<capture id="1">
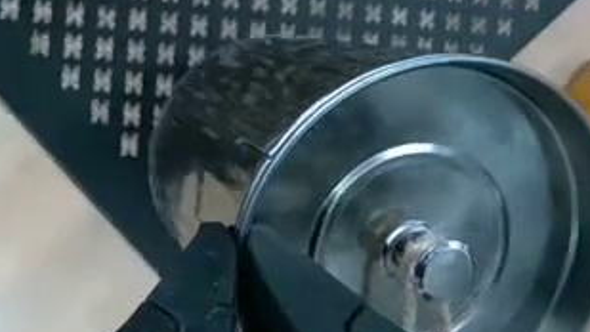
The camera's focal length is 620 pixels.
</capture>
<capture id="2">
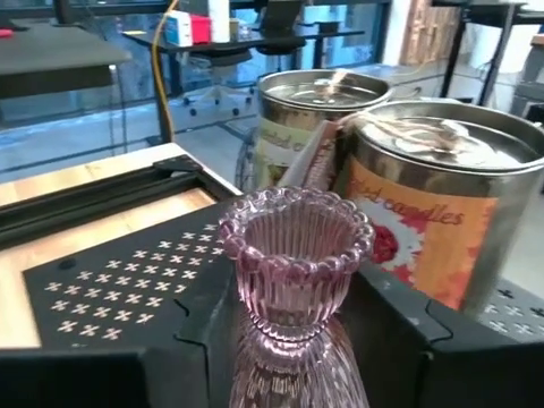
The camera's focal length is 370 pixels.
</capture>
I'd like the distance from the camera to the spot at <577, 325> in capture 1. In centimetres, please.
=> 15.0
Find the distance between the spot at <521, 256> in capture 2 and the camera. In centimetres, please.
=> 174.2
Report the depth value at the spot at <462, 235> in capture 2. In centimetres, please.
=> 13.5
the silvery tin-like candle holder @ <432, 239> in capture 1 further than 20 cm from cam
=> No.
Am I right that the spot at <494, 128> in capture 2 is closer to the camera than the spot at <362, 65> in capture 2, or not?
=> Yes.
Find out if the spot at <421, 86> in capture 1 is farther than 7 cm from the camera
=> Yes.
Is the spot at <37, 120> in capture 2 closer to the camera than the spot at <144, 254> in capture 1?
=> No.
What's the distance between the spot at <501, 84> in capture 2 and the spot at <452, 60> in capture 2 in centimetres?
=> 46.0
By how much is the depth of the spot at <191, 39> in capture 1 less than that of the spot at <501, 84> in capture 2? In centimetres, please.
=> 279.1
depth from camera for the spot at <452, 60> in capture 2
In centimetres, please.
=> 324.3
